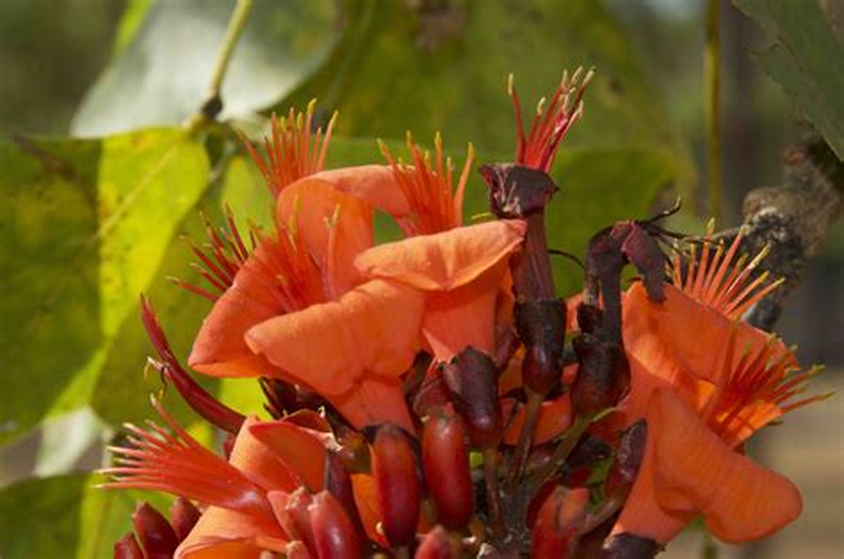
Q: Along the viewing direction, how far away is the green stem at (565, 447)? (in centimetres) Tell me briefly.
A: Looks like 35.9 cm.
Q: Can you tell how far the flower stem at (494, 492) is from the camera? (in centimetres) Tell me briefly.
A: Depth: 35.4 cm.
Q: Distance, the flower stem at (494, 492) to the coral tree flower at (706, 406)? (in centimetres) Answer in a sentence.
A: It's about 3.5 cm.
